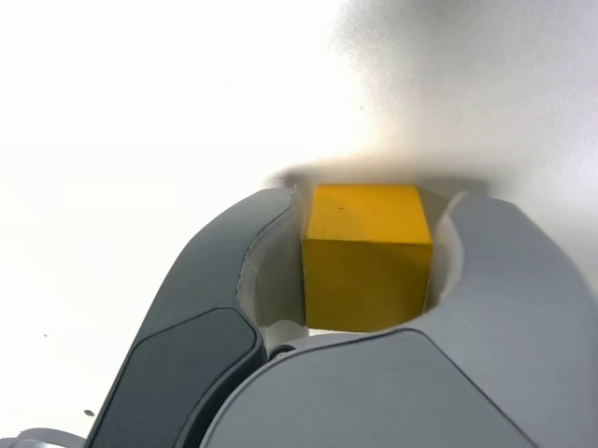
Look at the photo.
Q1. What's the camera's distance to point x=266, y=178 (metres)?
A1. 0.144 metres.

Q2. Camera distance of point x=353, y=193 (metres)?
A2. 0.133 metres.

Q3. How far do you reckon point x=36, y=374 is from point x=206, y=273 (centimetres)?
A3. 26.3 centimetres.

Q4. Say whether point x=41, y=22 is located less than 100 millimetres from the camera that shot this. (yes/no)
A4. No.

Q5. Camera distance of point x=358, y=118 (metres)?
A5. 0.126 metres.

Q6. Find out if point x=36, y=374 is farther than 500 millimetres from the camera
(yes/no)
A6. No.

